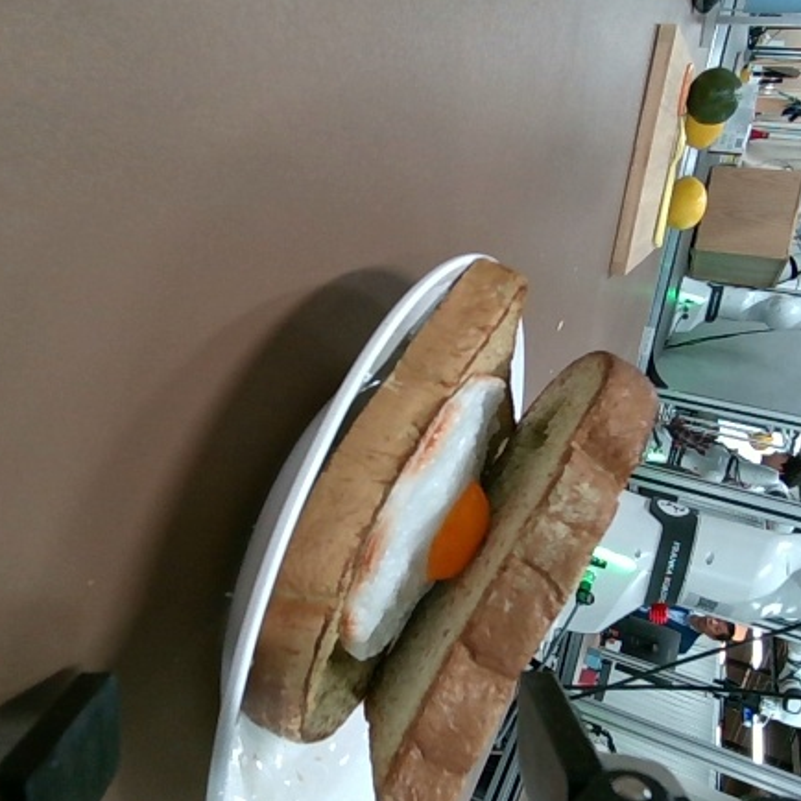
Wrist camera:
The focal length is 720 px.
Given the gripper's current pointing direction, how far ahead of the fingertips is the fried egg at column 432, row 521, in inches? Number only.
1.4
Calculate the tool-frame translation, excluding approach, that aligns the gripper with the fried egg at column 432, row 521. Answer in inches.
right by 1.1, up by 1.2
